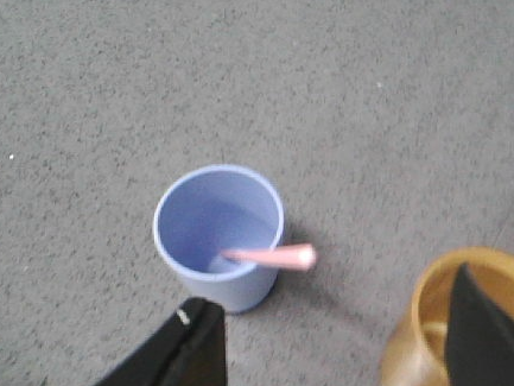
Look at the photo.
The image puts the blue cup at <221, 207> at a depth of 40.7 cm.
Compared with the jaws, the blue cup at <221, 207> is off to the left.
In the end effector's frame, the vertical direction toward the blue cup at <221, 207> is down.
